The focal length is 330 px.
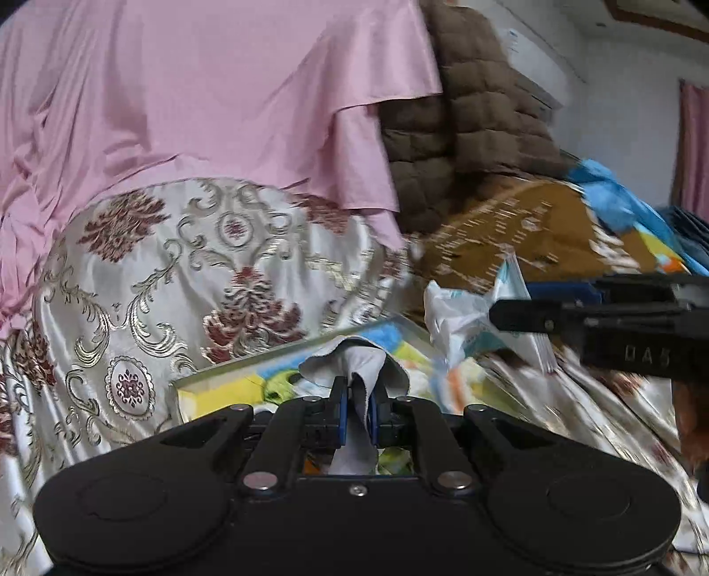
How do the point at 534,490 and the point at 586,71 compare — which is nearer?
the point at 534,490

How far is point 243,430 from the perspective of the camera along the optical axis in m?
0.083

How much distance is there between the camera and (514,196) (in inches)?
22.25

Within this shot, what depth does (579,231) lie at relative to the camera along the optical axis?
0.462 m

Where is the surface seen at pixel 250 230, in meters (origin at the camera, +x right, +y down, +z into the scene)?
(-0.173, -0.120, 0.501)

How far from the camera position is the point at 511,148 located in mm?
580

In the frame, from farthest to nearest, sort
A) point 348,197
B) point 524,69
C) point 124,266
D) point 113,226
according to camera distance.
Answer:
point 524,69 > point 348,197 > point 113,226 > point 124,266

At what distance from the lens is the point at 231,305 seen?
1.463 ft

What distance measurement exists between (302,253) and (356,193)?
232 mm

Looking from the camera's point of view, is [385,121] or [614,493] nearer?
[614,493]

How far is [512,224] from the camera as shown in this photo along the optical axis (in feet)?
1.667

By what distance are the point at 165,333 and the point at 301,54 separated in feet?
2.760

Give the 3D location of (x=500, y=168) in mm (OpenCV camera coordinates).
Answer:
(287, -278, 585)

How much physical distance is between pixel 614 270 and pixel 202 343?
62.1cm

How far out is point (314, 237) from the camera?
55.1 centimetres

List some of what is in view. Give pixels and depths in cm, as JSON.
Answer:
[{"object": "grey cloth", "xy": [355, 368], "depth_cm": 14.3}, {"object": "floral satin bedspread", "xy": [146, 275], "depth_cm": 38.5}]

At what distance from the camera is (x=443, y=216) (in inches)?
28.56

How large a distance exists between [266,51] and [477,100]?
578mm
